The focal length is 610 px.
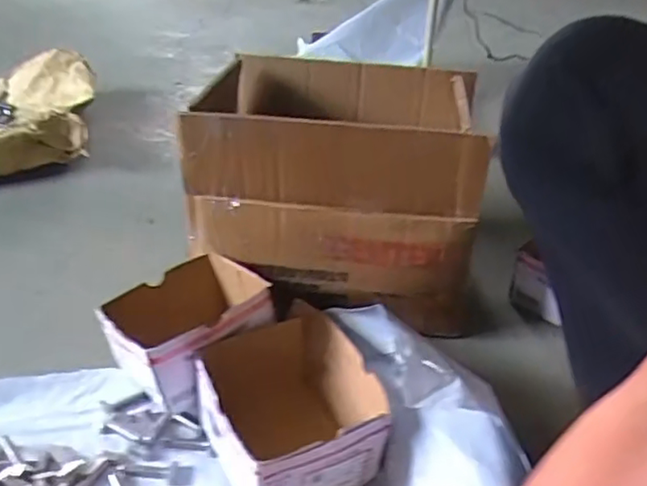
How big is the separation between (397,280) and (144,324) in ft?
0.975

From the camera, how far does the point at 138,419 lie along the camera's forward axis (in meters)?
0.628

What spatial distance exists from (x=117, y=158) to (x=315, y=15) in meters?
1.299

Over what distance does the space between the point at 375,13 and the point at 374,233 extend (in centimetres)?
92.7

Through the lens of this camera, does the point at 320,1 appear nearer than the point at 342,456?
No

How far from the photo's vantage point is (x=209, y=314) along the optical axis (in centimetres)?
74.7

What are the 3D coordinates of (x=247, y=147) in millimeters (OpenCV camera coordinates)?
(-81, -102, 658)

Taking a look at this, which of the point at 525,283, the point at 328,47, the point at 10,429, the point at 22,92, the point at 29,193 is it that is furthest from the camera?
the point at 328,47

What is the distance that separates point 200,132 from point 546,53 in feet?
1.207

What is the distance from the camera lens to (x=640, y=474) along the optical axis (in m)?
0.303

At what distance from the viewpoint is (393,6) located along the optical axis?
4.821ft

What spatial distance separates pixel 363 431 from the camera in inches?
20.72

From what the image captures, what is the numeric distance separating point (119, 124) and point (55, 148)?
22.8 cm

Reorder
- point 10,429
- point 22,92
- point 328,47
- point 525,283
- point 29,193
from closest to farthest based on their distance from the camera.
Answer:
point 10,429 < point 525,283 < point 29,193 < point 22,92 < point 328,47

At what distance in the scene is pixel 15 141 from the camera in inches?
40.19

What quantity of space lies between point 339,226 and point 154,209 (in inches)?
16.31

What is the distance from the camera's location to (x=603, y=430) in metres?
0.320

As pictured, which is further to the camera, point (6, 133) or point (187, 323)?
point (6, 133)

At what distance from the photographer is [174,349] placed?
0.580 meters

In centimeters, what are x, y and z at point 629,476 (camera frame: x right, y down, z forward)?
(15.3, 11.6, 30.6)

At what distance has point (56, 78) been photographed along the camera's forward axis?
1255 millimetres

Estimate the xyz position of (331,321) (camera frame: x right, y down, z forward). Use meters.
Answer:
(0.008, 0.087, 0.678)

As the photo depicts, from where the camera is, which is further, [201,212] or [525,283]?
[525,283]
